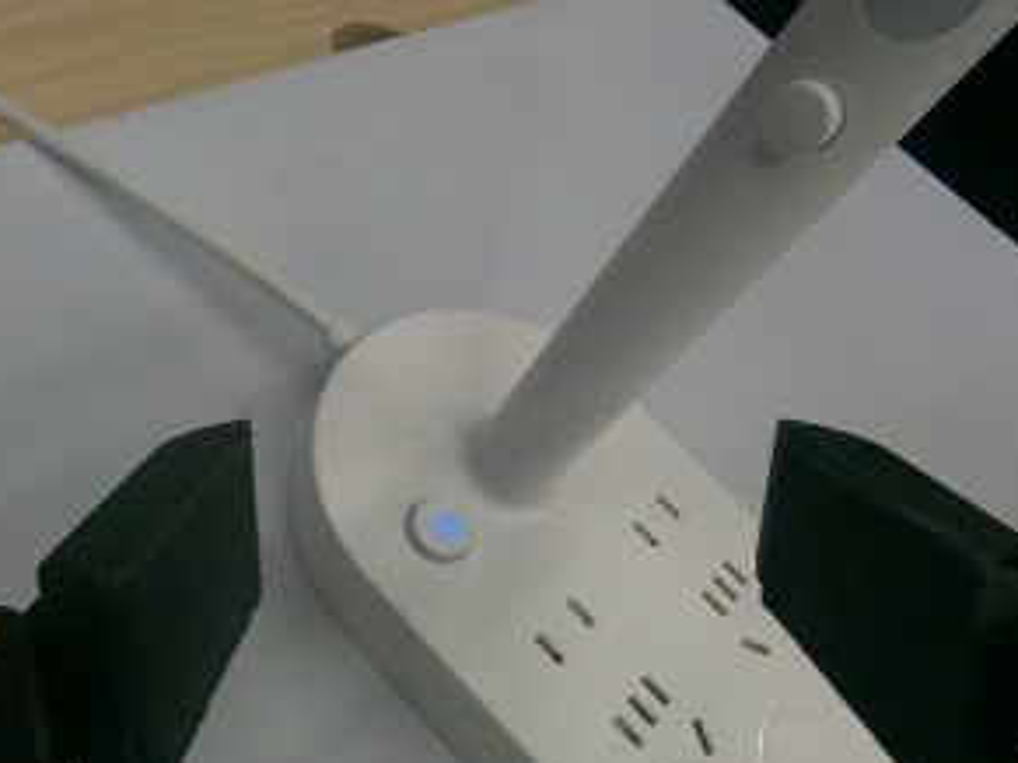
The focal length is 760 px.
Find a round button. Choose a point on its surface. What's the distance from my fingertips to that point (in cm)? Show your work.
Where the fingertips would meet: at (505, 471), depth ≈ 11.4 cm
Round button: at (442, 533), depth ≈ 17.2 cm
Ahead = object depth − fingertip depth = 17.2 − 11.4 = 5.8 cm
Right of the fingertips ≈ -0.9 cm
Down from the fingertips ≈ 1.8 cm
Distance = √(ahead² + right² + down²) = √(5.8² + (-0.9)² + 1.8²) = 6.1 cm
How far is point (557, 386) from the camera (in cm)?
15.5
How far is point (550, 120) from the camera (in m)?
0.335
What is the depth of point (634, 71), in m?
0.384
